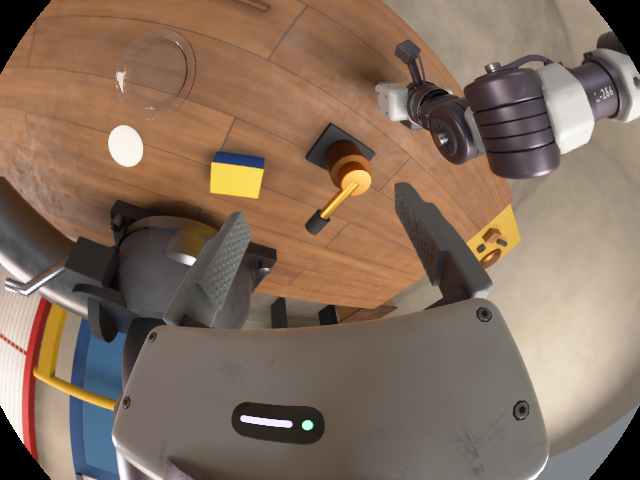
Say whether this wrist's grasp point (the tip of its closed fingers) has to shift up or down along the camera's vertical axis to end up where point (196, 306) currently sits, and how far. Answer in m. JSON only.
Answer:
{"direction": "down", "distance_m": 0.051}

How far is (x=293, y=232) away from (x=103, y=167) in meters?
0.537

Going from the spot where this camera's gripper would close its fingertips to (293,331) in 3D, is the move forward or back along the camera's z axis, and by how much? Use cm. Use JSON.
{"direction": "back", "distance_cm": 9.6}

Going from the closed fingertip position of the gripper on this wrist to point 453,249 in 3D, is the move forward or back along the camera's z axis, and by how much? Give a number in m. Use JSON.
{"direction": "back", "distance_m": 0.072}

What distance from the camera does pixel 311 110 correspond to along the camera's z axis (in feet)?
1.144

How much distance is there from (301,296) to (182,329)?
84.6cm

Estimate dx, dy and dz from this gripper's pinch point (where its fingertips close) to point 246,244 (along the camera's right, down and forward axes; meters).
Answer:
(-0.050, 0.023, 0.001)

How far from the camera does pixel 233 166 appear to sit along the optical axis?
0.356 meters

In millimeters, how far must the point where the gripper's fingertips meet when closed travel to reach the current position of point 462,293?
105

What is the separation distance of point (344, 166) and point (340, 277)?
0.528 m

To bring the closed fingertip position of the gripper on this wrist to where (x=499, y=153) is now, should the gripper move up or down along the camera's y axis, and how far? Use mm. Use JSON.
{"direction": "up", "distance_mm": 46}

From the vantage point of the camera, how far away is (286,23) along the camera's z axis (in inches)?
8.59

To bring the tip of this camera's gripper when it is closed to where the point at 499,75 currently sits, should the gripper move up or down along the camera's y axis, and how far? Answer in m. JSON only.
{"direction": "up", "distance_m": 0.090}

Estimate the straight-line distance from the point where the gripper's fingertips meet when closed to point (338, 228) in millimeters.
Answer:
459

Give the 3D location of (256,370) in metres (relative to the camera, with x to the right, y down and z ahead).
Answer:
(-0.014, 0.029, 0.040)

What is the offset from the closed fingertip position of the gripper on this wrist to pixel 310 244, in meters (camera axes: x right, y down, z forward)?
(-0.026, 0.033, 0.488)

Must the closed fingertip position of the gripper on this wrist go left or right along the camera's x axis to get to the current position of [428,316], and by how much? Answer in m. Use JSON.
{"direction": "right", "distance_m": 0.026}

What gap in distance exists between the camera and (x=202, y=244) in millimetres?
391

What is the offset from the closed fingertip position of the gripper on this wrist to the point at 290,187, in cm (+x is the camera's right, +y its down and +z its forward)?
(-6.5, -9.7, 32.9)

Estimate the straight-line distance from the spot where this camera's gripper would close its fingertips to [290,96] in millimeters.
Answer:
297
